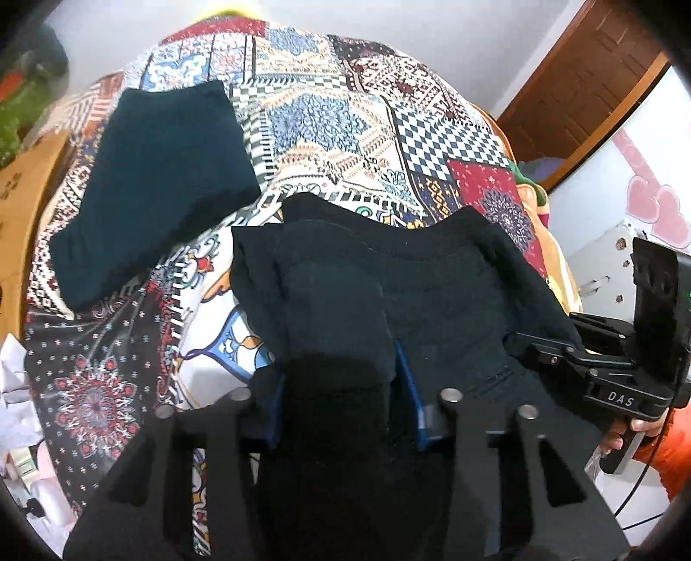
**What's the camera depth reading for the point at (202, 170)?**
Approximately 20 cm.

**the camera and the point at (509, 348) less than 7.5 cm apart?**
no

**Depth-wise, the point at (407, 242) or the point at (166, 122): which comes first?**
The nearer one is the point at (407, 242).

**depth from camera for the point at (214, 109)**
27 cm from the camera.

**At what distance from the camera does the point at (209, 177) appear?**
Approximately 19 cm.

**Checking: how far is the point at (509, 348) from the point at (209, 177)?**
Roughly 27 cm.

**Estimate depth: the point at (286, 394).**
It's about 9 cm away.

